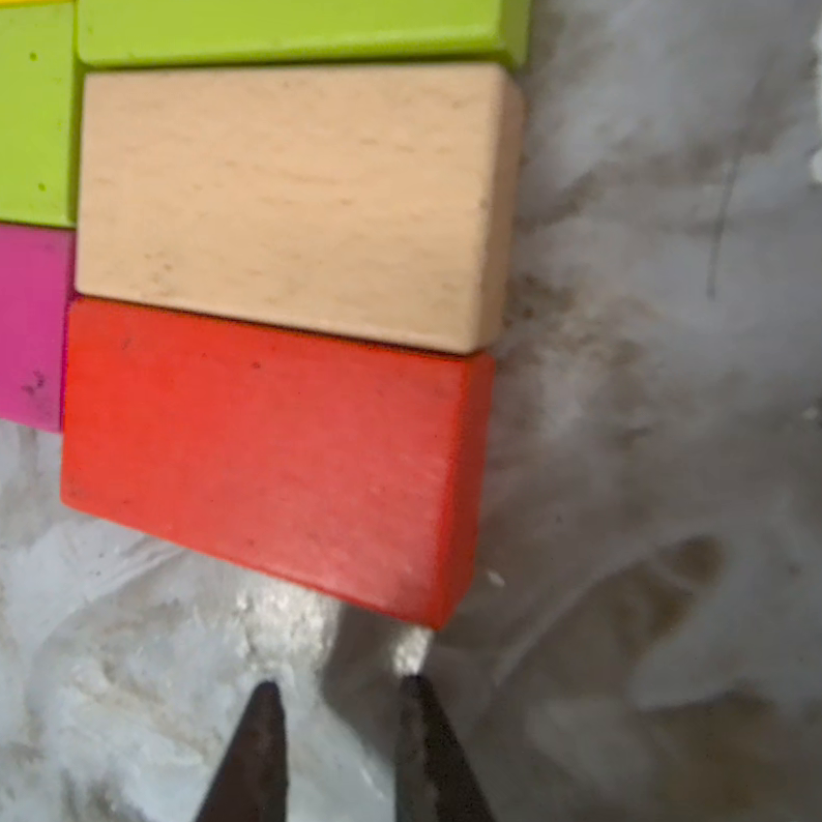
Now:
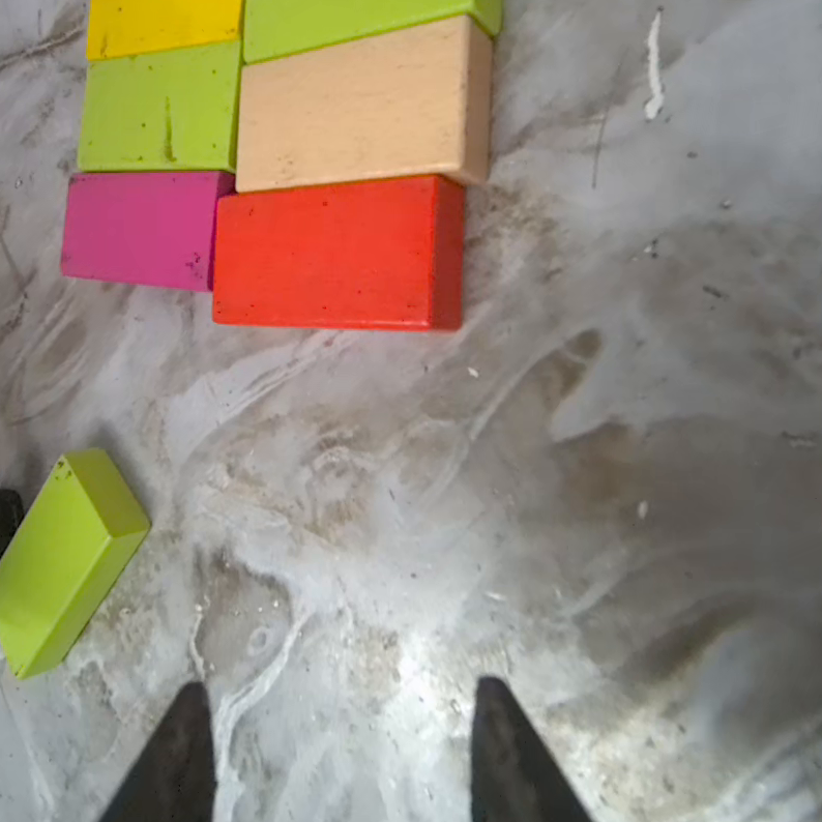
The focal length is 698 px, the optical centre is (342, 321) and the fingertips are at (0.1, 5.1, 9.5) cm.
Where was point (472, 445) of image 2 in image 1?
[497, 693]
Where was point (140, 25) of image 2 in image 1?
out of view
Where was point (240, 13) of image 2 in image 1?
out of view
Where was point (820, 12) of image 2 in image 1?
out of view
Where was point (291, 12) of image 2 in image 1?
out of view
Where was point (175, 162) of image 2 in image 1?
out of view
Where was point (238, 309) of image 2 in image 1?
[103, 501]
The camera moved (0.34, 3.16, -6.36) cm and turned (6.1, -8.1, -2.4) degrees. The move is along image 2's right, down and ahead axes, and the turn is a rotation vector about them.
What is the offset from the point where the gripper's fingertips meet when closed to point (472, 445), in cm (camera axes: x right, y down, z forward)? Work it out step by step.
Match in image 1: (497, 693)
Lens distortion: small
Corrected for the turn = (497, 693) rotated by (-6.1, 8.1, 2.4) degrees = (600, 823)
Parallax in y = 823 - 445 = 378 px
Pixels from centre = 823 - 321 = 502 px
Depth = (focal length * move down - pixels from centre * move ahead) / parallax = (698 * 3.16 - 502 * (-6.36)) / 378 = (2205.68 - (-3192.72)) / 378 = 5398.4 / 378 = 14.3 cm
Right of the camera = (x - centre x) * depth / focal length = (472 - 342) * 14.3 / 698 = 2.7 cm
Down from the camera = (y - centre y) * depth / focal length = (445 - 321) * 14.3 / 698 = 2.5 cm
From the fingertips = (right, down, depth) - fingertips = (2.7, 2.5, 14.3) - (0.1, 5.1, 9.5) = (2.6, -2.6, 4.8) cm
Between the fingers? no
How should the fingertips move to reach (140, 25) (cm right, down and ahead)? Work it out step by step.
Match in image 1: out of view, so can't triangulate
Depth: about 18.9 cm
Right of the camera: about -5.5 cm
Down from the camera: about -7.5 cm
From the fingertips = (right, down, depth) - fingertips = (-5.5, -7.5, 18.9) - (0.1, 5.1, 9.5) = (-5.6, -12.6, 9.4) cm
Between the fingers? no
